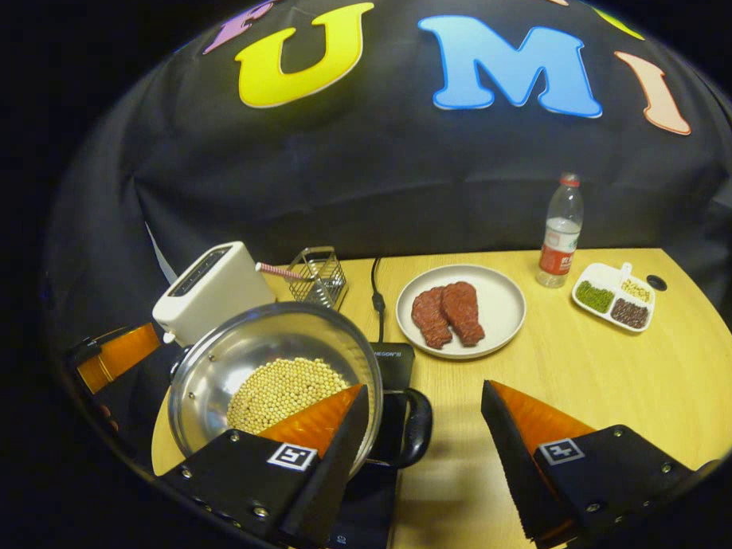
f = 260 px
[request] Estimate how far from the lens pixel x=317, y=116 is. No need to be exact. Spell it out.
[reply] forty-one centimetres
[request] Out of pixel x=444, y=360 and pixel x=499, y=287, which is closer in?
[reply] pixel x=444, y=360
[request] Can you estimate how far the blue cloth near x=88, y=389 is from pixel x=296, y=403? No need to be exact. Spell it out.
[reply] no blue cloth in view
[request] Do you see a wooden table anywhere?
[reply] yes
[request] Assess if pixel x=215, y=238 is at a larger distance from the camera than the divided dish.
[reply] yes
[request] Find a pot and give the pixel.
[reply] x=258, y=349
[request] Point to the cooktop.
[reply] x=390, y=362
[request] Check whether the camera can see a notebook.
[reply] no
